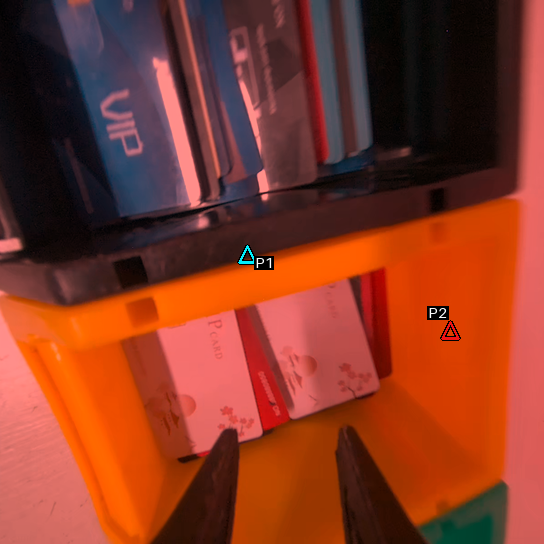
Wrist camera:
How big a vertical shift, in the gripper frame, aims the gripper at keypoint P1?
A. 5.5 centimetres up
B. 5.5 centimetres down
A.
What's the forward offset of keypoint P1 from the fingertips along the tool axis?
1.3 centimetres
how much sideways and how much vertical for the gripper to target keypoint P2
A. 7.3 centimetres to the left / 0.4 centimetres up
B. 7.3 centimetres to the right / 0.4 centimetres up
B.
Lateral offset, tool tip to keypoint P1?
1.0 centimetres to the left
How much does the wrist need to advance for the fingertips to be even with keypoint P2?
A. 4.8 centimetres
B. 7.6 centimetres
A.
